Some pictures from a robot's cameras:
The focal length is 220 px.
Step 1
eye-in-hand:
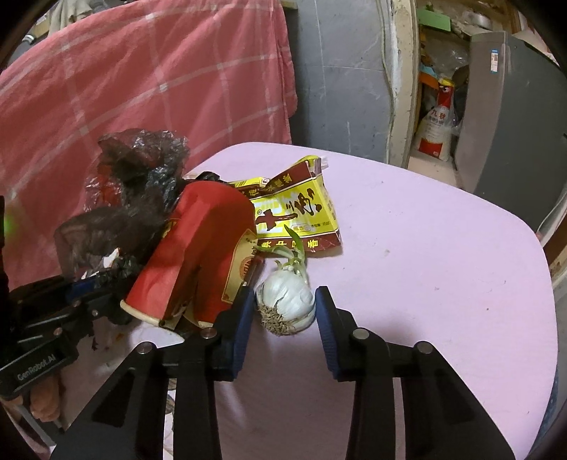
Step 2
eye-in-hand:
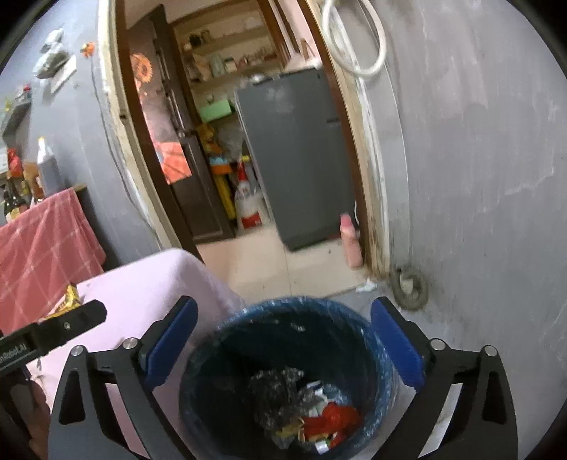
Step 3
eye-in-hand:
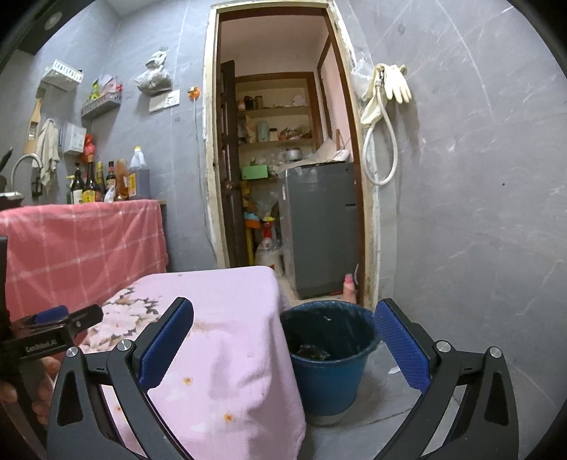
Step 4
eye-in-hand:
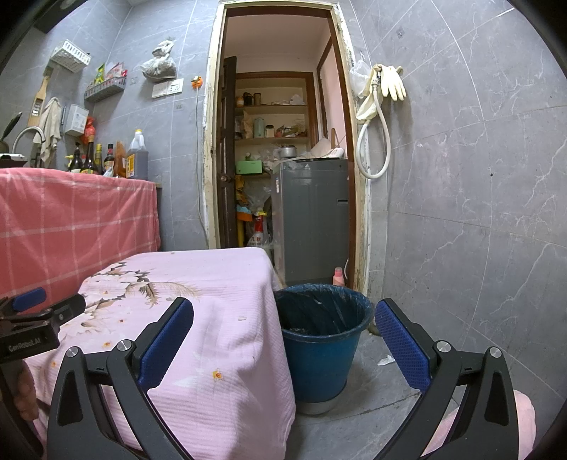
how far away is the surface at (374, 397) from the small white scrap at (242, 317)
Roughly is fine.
24 inches
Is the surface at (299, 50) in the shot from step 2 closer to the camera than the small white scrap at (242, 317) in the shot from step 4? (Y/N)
N
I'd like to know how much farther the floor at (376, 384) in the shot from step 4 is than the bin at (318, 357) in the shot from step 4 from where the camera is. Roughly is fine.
7 inches
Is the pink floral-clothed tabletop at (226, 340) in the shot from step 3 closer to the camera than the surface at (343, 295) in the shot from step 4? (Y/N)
Y
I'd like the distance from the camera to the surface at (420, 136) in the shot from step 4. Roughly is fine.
25 inches
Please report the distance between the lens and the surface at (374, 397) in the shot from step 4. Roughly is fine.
21 inches
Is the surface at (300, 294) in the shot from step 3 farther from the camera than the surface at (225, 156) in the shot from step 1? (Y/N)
Y
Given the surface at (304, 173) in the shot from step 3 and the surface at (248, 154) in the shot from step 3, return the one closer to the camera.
the surface at (304, 173) in the shot from step 3
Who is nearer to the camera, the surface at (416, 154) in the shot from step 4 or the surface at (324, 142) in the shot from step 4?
the surface at (416, 154) in the shot from step 4
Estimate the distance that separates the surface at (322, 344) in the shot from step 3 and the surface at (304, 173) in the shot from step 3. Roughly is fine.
38 inches
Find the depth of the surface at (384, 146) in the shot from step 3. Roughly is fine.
34 inches
